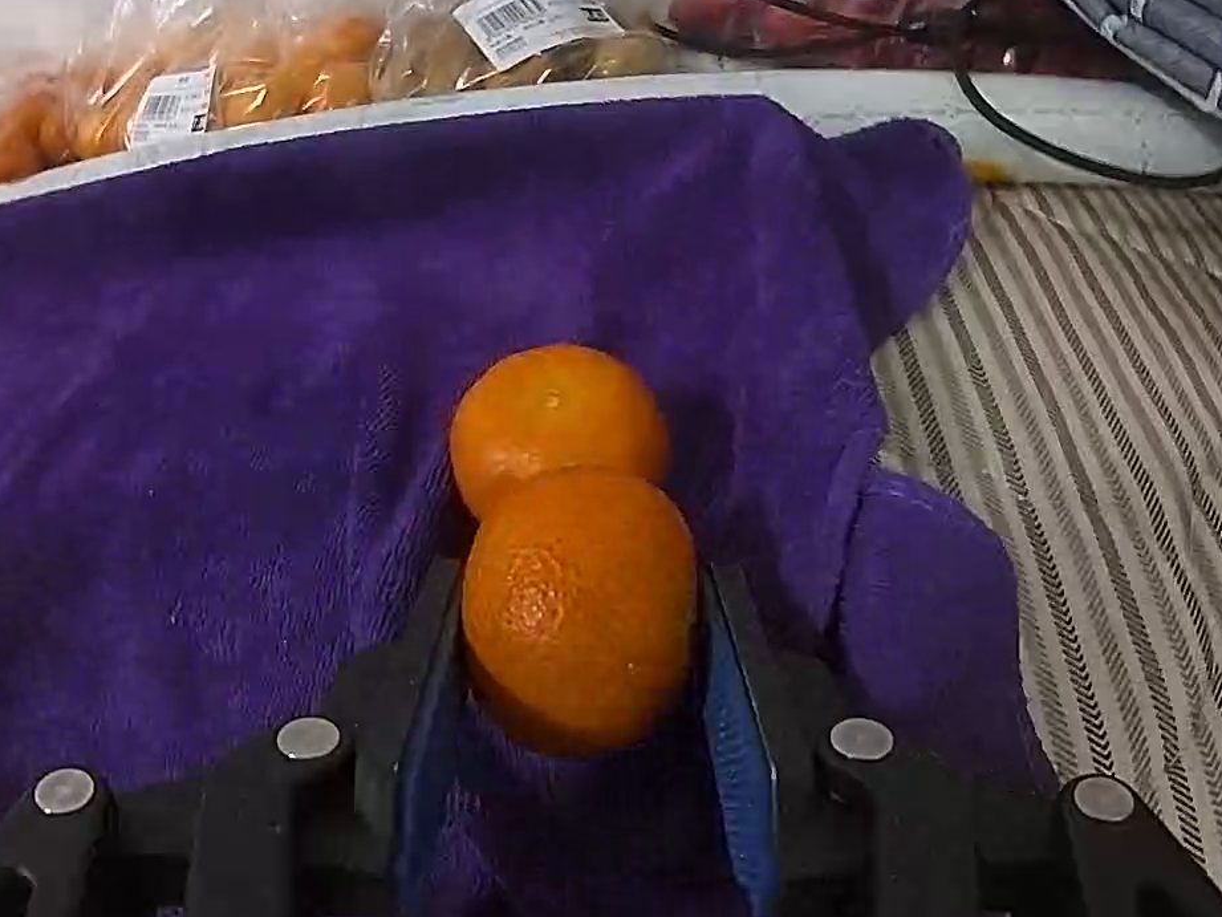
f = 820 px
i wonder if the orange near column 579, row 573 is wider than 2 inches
No.
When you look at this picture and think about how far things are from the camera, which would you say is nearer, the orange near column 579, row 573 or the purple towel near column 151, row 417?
The closer one is the orange.
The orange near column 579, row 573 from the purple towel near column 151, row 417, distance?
Straight line: 6.1 inches.
